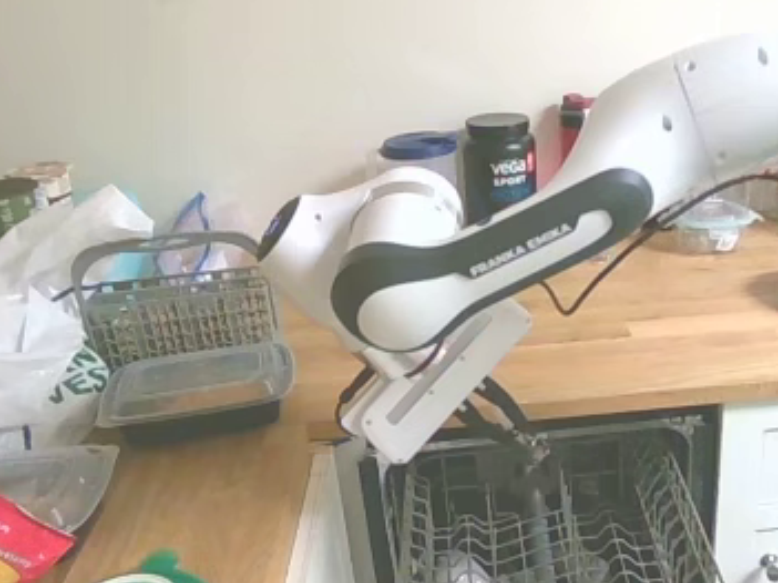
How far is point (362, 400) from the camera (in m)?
0.85
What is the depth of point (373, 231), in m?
0.71
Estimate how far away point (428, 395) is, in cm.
86.3
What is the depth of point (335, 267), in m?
0.76
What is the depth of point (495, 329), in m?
0.87
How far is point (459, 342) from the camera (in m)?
0.86
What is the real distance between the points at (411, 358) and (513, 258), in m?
0.20
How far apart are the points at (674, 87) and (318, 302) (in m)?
0.35
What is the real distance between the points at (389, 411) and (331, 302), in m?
0.14
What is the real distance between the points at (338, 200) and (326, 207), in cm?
1.1
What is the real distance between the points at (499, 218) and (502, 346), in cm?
24.3
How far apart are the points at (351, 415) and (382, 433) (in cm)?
3.4
